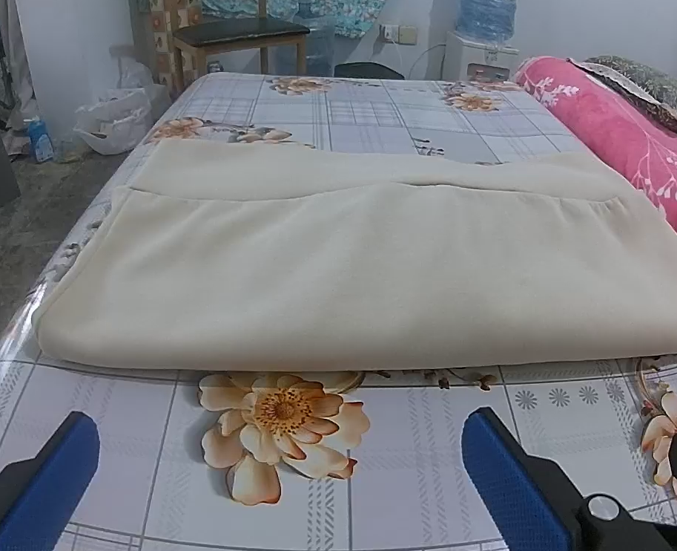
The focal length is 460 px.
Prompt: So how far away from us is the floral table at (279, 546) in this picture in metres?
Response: 0.184

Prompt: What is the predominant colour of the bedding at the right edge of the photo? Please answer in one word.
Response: Pink

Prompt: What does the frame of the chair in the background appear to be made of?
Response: It appears to be wood.

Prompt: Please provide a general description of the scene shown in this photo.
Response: A folded cream-coloured cloth lies across a surface covered with a checked, floral-patterned covering, with two blue gripper fingers visible at the lower edge. Behind it are a chair with a dark seat, a water dispenser and a wall socket, while patterned pink bedding appears on the right. Plastic bags rest on the floor to the left.

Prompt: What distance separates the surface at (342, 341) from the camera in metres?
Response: 0.247

